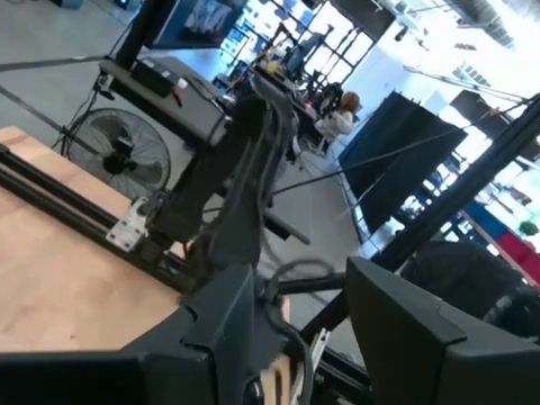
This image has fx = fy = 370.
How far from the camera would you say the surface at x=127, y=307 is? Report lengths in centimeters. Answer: 59.2 cm
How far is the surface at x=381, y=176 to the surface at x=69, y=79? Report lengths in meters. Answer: 3.481 m
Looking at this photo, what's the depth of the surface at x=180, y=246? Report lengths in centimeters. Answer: 76.7 cm
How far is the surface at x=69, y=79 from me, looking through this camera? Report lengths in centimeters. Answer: 283.3 cm
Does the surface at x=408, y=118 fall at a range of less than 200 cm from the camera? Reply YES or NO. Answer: NO
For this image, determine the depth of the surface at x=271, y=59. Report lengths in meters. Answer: 3.083 m
